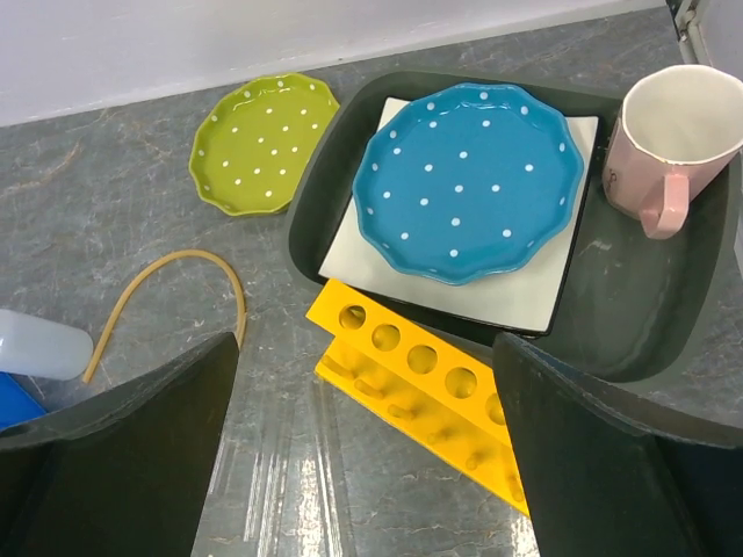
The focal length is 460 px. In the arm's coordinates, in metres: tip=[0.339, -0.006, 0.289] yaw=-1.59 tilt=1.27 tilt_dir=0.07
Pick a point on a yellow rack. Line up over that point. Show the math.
Yellow rack: pixel (411, 377)
Spot straight below the gripper: (445, 417)
Offset right in the picture ≈ -0.015 m
Offset up in the picture ≈ 0.022 m
Picture right, in the arm's axes = (cos(yaw), sin(yaw)) = (cos(-1.59), sin(-1.59)) = (-0.019, -1.000)
Picture up, in the arm's axes = (-sin(yaw), cos(yaw)) = (1.000, -0.019)
Move = offset right × picture right + offset up × picture up = -0.015 × (-0.019, -1.000) + 0.022 × (1.000, -0.019) = (0.022, 0.015) m
Goal = tip + move = (0.339, -0.006) + (0.022, 0.015) = (0.361, 0.009) m
Distance to move = √(0.022² + 0.015²) = 0.027 m
Lined up to begin with (within 0.02 m)? 0.027 ≥ 0.02, so no
